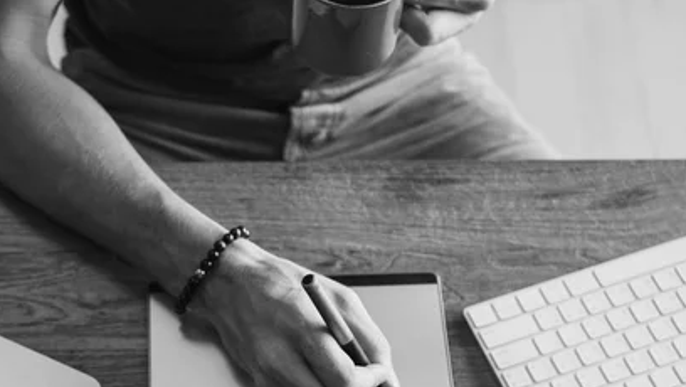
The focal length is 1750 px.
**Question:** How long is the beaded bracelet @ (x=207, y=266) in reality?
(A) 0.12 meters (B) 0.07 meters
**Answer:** (B) 0.07 meters

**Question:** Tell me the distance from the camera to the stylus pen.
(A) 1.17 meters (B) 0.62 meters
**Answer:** (A) 1.17 meters

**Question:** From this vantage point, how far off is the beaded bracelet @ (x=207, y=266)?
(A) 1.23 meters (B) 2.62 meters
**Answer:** (A) 1.23 meters

